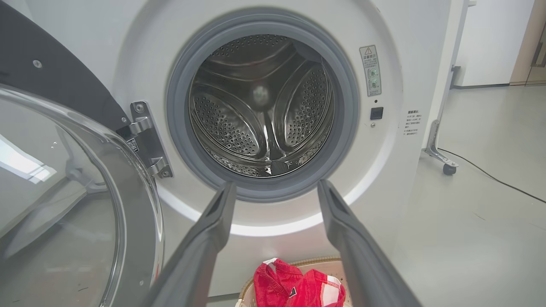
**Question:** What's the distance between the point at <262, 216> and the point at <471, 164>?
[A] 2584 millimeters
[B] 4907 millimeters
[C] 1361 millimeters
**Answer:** C

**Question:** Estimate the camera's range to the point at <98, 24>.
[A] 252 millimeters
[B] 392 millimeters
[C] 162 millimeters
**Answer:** A

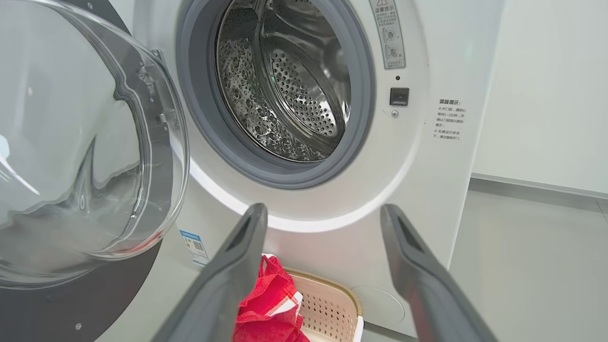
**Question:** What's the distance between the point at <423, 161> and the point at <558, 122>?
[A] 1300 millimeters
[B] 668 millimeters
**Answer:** B

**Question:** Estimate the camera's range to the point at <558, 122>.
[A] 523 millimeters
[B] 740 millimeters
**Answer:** B

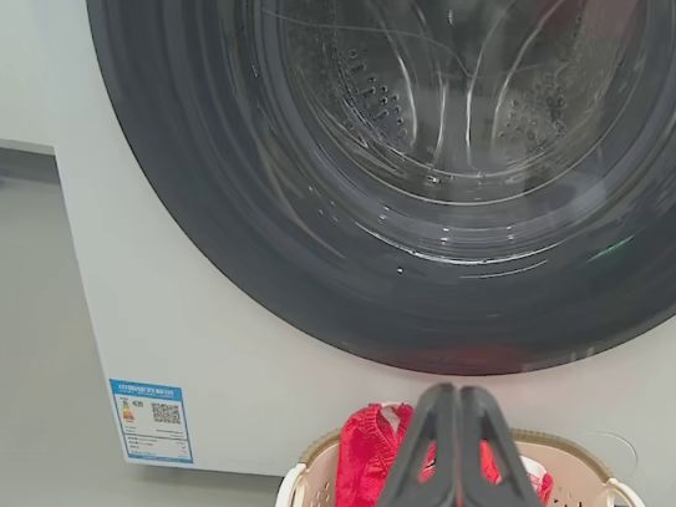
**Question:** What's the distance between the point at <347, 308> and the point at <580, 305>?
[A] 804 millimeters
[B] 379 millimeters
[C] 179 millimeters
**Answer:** C

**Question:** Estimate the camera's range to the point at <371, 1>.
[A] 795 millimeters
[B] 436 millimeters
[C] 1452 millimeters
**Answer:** B

